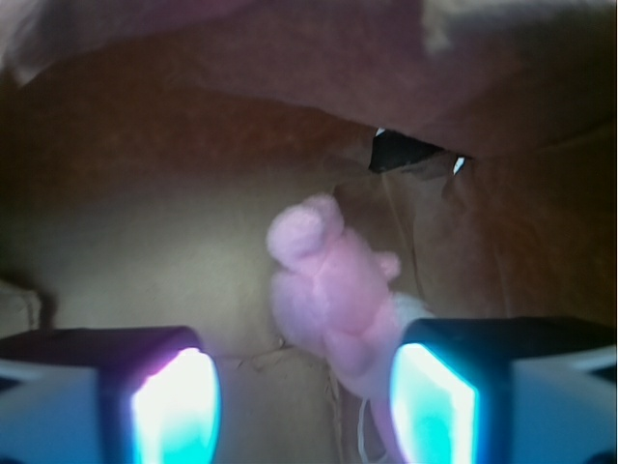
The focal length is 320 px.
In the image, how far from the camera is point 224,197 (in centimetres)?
13.3

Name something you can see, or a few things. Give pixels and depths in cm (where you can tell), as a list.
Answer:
- paper bag [146,233]: 12.6 cm
- pink bunny [333,295]

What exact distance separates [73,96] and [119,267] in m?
0.064

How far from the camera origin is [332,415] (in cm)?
12.9

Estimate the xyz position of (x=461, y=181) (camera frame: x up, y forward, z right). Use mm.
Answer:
(22, 122, 65)

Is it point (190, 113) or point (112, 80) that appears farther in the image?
point (190, 113)

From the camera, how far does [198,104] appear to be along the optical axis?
105 millimetres

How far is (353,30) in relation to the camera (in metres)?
0.055

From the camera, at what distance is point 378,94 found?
0.229 ft

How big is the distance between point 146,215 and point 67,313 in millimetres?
47

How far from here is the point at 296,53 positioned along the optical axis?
65 millimetres

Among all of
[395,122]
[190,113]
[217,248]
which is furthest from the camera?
[217,248]

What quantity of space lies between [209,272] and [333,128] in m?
0.077

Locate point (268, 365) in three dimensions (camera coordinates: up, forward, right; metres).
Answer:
(-0.052, 0.128, -0.010)

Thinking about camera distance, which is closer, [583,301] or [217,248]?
[583,301]

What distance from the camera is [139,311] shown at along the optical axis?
0.121 m

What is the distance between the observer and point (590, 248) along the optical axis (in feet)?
0.265

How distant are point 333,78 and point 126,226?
0.098m
